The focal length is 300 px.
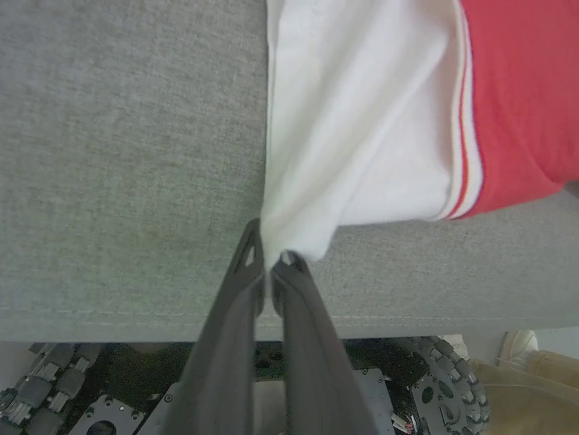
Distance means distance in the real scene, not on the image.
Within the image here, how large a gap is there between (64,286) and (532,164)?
222 millimetres

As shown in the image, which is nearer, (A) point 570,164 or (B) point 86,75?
(B) point 86,75

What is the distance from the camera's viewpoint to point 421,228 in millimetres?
158

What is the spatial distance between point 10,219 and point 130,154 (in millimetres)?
43

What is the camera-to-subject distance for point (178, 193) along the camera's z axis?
4.12 inches

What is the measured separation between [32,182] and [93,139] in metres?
0.023

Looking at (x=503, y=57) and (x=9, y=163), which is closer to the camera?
(x=9, y=163)

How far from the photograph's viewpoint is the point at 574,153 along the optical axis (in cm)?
18.1

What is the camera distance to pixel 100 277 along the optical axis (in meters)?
0.100

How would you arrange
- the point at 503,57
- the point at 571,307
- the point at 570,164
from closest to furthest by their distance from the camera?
the point at 503,57 < the point at 570,164 < the point at 571,307

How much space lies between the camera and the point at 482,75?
0.130m

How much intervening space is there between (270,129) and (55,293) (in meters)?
0.098

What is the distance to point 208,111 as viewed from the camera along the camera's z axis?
10.3 centimetres

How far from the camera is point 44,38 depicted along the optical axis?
77 millimetres

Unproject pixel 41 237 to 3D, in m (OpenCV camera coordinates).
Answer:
(-0.083, 0.007, 0.089)

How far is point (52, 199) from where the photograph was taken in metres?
0.087

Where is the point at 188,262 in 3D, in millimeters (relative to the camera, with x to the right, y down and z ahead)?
(-40, 18, 113)

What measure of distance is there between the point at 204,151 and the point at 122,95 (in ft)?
0.106

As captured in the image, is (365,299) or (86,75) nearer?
(86,75)

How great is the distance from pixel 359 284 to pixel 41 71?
0.501ft

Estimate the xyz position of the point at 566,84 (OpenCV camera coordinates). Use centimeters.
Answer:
(15.5, -7.4, 17.0)

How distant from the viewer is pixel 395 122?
12.1 cm

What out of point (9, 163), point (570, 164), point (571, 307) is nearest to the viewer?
point (9, 163)
